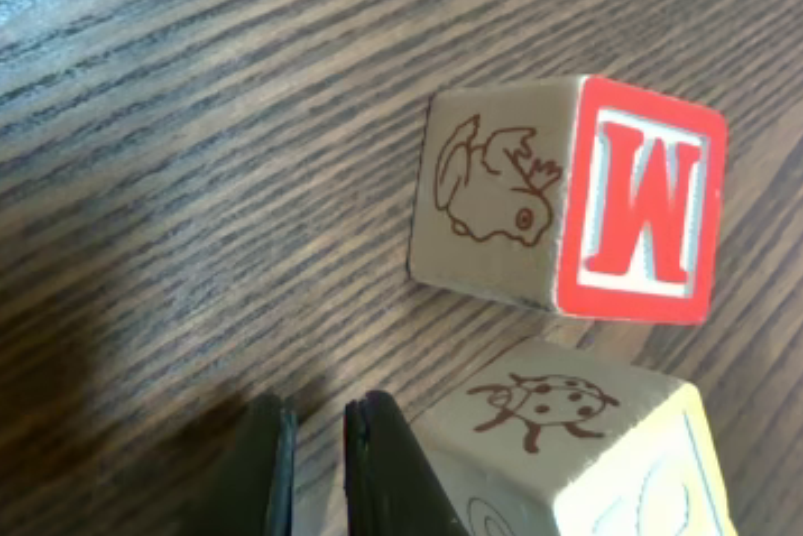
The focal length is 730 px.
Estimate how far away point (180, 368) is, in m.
0.10
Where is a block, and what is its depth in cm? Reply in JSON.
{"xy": [573, 162], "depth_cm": 8.9}
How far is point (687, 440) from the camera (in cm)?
9.9
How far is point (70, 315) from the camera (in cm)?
9.1
